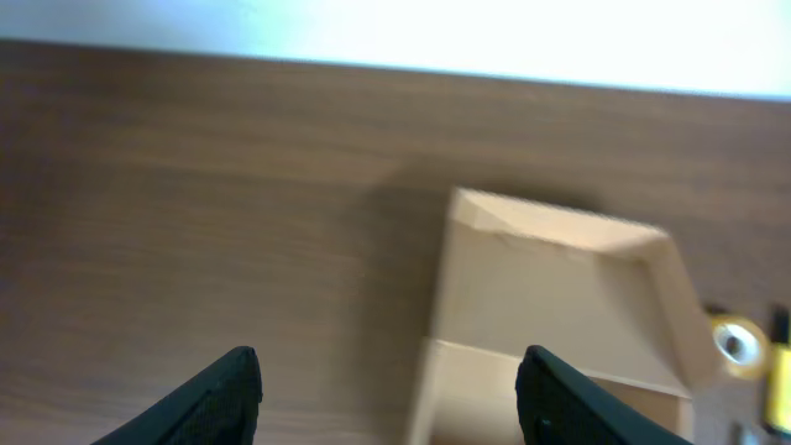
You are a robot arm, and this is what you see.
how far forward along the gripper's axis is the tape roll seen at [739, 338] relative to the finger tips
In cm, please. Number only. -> 22.7
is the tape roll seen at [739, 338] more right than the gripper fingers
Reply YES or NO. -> YES.
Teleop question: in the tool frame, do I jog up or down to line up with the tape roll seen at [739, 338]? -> down
